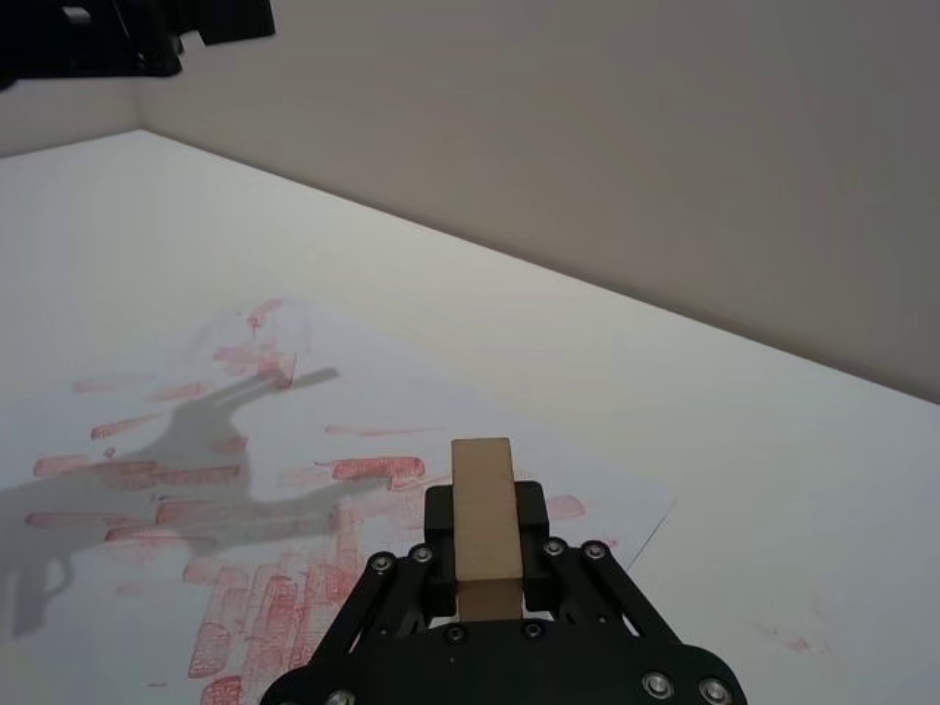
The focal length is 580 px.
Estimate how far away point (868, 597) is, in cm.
22.3
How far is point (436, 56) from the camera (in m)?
0.426
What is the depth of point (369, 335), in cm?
36.1
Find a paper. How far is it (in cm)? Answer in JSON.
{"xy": [419, 416], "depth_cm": 30.1}
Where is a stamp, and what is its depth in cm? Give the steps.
Location: (483, 523)
Edge pixels: (454, 530), (519, 528)
Size in pixels = sqrt((519 - 454)**2 + (530 - 528)**2) = 65 px
True size ~ 1.7 cm
Depth = focal length * true size / size in pixels = 580 * 1.7 / 65 = 15.2 cm
